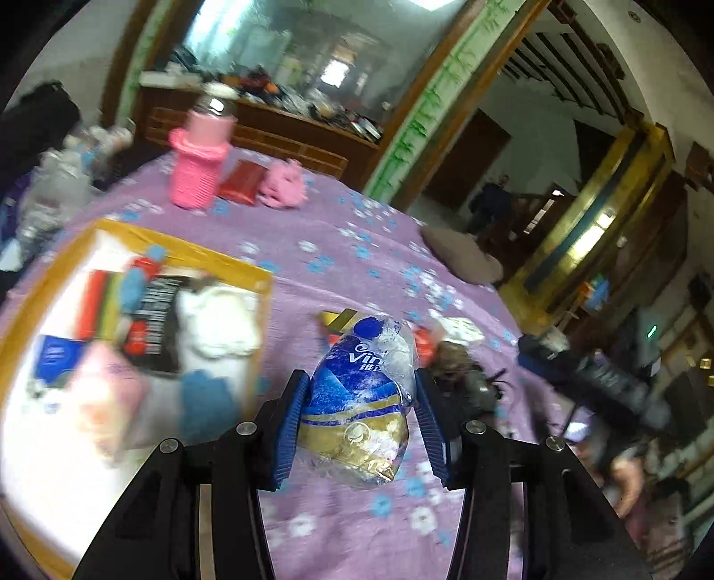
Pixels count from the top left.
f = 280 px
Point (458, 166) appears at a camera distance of 3904 mm.
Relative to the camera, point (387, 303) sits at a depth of 406 mm.
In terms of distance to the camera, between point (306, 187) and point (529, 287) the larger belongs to point (529, 287).
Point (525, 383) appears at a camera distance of 434 mm.
